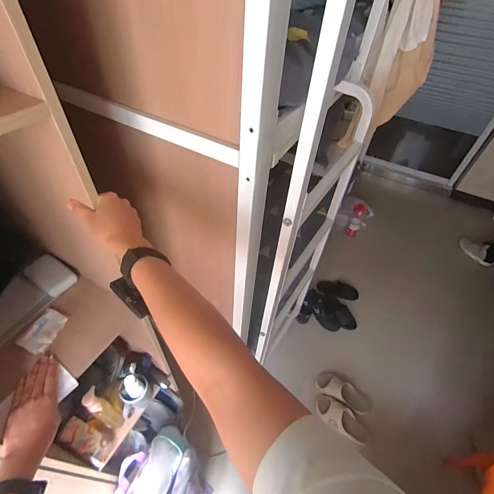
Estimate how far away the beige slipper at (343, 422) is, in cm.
145.2
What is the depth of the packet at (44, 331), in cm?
64.0
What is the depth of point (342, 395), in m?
1.51
